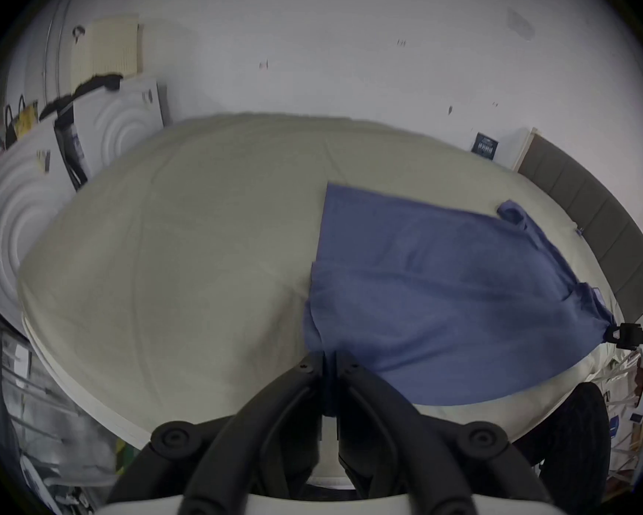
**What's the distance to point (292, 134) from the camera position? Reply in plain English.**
Maybe 58.1 cm.

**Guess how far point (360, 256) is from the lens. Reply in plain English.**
The camera is 25.5 cm from point (360, 256).

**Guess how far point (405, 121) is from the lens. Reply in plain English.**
I'd say 89.7 cm.

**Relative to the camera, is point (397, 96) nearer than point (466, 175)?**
no

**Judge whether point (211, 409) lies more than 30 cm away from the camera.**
no

